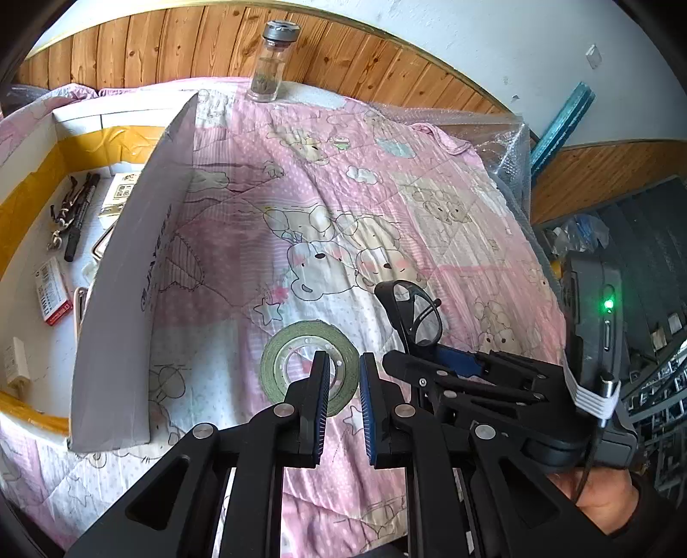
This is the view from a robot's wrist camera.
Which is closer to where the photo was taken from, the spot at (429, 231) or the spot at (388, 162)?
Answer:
the spot at (429, 231)
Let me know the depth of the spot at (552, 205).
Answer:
~103.4 centimetres
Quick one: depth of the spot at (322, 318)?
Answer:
~24.2 centimetres
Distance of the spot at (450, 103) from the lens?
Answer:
~54.1 centimetres
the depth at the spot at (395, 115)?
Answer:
~55.8 centimetres
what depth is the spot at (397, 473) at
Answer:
~19.3 centimetres
